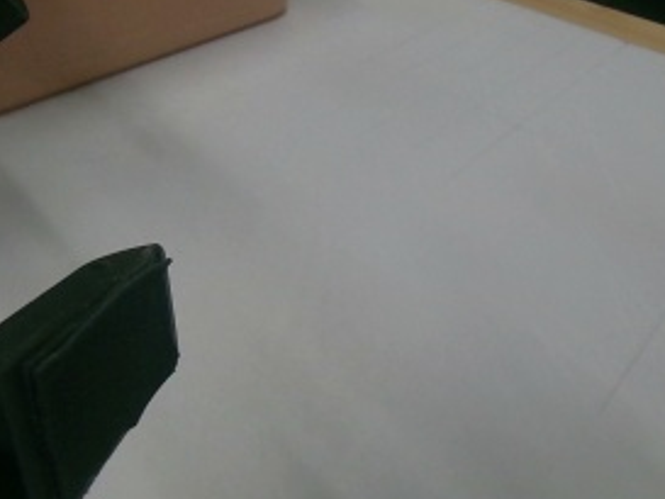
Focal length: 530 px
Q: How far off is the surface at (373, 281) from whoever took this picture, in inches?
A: 9.0
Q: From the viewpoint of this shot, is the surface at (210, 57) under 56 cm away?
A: yes
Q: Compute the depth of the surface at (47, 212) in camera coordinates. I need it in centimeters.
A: 27.3
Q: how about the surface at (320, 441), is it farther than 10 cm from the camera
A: yes
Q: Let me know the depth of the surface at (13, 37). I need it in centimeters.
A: 31.4
